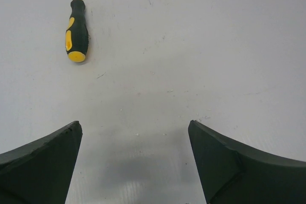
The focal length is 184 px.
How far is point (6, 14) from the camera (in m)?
0.301
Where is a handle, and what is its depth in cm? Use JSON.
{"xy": [76, 31], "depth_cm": 23.4}
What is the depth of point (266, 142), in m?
0.185
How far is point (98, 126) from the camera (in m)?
0.217
